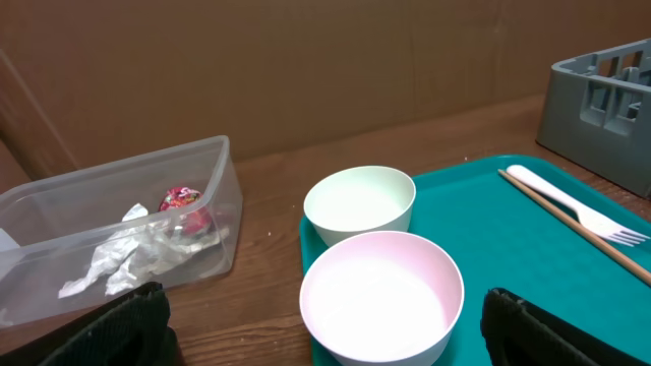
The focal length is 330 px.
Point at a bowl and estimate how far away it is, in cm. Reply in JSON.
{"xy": [382, 285], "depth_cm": 28.5}
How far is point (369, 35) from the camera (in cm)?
53.9
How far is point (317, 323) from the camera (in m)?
0.249
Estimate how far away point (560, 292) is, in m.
0.260
